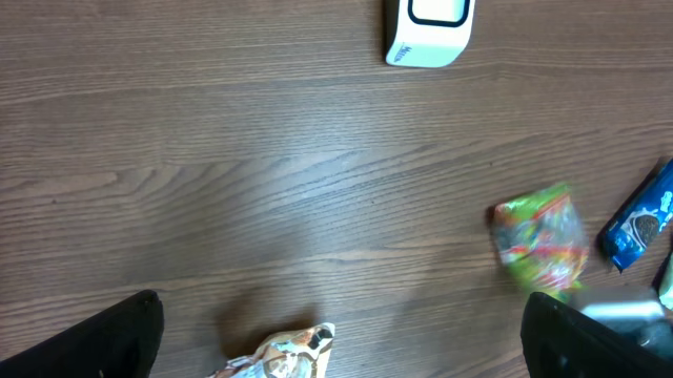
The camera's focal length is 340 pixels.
Input: What up/down adjustment of the end effector, in its own frame, centers it on the white scanner @ x=430, y=33? I need it in metres. Count up as positive.
Output: +0.063
Input: Q: in the gripper frame, how should the end effector translate to align with the brown snack bag @ x=276, y=358? I need it in metres. Positive means right and up.
Output: [-0.061, -0.225]
Input: quick check: the white scanner @ x=430, y=33 left or right of the tool tip
Output: right
